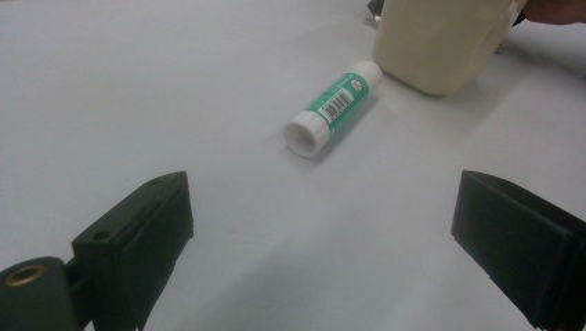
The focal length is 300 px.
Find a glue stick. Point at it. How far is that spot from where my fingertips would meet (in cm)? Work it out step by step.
Where the fingertips would meet: at (320, 182), depth ≈ 11.2 cm
Glue stick: at (319, 120), depth ≈ 17.5 cm
Forward = object depth − fingertip depth = 17.5 − 11.2 = 6.3 cm
Right of the fingertips ≈ 0.6 cm
Down from the fingertips ≈ -3.3 cm
Total distance = √(forward² + right² + down²) = √(6.3² + 0.6² + (-3.3)²) = 7.1 cm
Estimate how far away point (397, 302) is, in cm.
13.3
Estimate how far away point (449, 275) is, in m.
0.143
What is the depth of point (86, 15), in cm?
28.9
